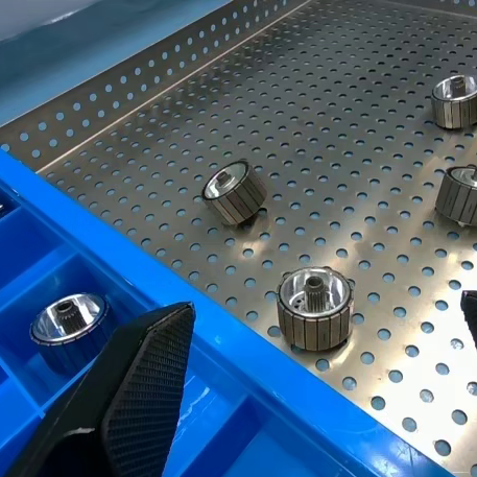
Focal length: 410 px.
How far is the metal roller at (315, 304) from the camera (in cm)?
21.2
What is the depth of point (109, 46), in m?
0.434
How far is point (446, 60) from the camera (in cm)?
35.0
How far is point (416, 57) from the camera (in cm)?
35.6
